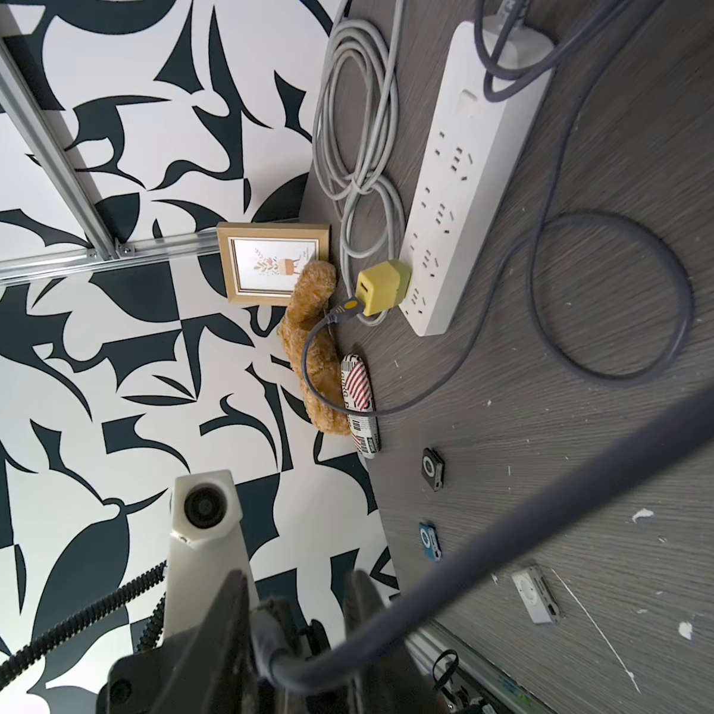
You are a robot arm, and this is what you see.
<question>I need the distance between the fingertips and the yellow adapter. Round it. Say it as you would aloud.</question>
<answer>Twelve inches</answer>
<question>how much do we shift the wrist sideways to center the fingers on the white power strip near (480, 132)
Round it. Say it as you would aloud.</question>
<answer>Right five inches</answer>
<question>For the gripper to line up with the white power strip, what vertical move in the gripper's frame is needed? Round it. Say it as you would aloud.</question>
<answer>Up four inches</answer>
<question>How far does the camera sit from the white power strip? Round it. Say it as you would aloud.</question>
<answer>Eleven inches</answer>
